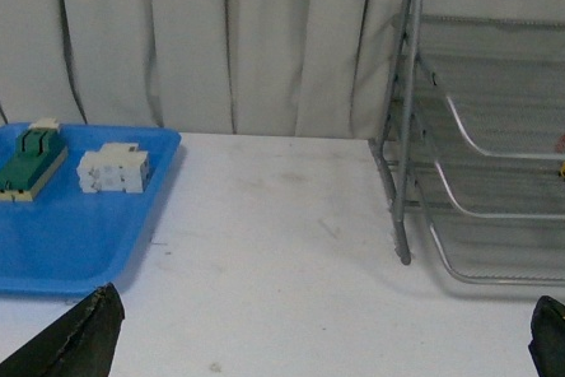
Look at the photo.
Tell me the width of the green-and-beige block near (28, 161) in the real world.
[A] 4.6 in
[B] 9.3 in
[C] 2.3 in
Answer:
C
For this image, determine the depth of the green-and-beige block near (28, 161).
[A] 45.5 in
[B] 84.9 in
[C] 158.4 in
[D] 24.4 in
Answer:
D
